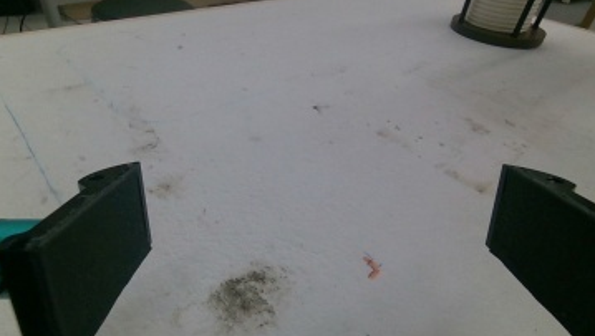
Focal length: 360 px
Report the point-to-point distance between the point at 498,72 and the point at 358,47. (in inches) No need to be exact.

5 in

is the point at 256,232 behind the point at 484,43 depth-wise
Yes or no?

no

Is the point at 358,47 nearer the camera than the point at 461,316 is? Yes or no?

no

Now find how far the point at 256,232 is from the point at 461,316. (in inches) No need to be exact.

4 in

